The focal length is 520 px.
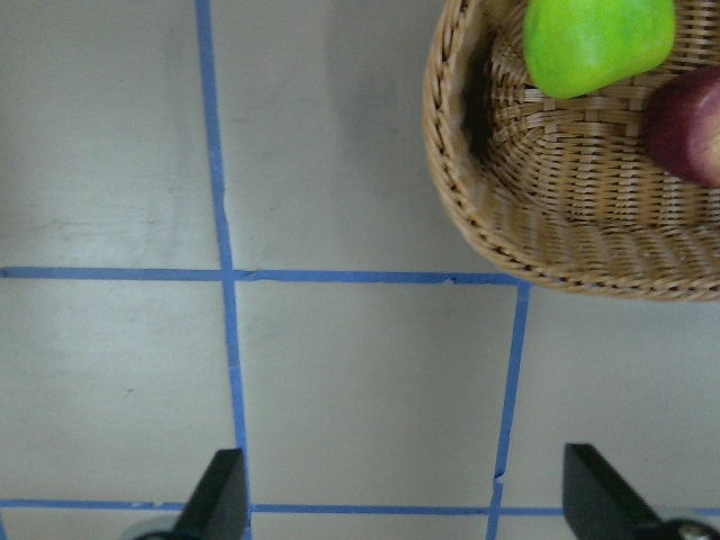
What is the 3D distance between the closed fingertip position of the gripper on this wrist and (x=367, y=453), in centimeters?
33.2

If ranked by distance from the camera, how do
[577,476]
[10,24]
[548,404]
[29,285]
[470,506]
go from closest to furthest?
[577,476]
[10,24]
[29,285]
[548,404]
[470,506]

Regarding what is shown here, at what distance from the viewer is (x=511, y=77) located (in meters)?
0.351

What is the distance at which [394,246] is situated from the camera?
0.404m

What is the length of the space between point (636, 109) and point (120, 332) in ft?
1.394

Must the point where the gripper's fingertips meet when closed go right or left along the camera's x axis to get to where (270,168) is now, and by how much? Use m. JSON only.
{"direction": "left", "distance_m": 0.079}

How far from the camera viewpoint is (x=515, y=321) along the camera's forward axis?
42.6 cm

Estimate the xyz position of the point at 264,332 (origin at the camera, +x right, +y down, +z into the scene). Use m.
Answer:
(-0.080, 0.051, 0.431)

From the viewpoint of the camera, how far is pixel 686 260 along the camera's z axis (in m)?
0.356

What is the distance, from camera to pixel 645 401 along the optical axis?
1.489ft

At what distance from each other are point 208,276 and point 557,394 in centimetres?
30.9

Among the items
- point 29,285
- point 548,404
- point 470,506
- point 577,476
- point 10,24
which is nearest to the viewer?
point 577,476

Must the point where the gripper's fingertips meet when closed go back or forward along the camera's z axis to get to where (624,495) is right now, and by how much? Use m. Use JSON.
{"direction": "back", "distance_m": 0.045}

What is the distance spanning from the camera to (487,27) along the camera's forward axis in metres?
0.332

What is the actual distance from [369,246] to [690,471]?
37.0cm

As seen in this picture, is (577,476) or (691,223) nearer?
(577,476)

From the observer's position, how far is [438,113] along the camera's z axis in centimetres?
30.3

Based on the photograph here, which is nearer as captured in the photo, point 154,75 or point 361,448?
point 154,75

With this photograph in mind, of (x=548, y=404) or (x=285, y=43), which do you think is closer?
(x=285, y=43)

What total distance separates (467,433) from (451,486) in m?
0.060

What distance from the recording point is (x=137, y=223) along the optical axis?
0.399 metres

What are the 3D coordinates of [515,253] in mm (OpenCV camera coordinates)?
(95, -10, 326)

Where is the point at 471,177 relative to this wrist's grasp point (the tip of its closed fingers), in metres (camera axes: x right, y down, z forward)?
(0.060, -0.118, 0.183)

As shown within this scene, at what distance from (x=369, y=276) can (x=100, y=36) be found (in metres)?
0.252

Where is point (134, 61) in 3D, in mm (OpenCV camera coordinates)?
(-156, -143, 358)

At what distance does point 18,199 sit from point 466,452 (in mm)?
423

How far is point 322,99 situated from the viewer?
1.202 ft
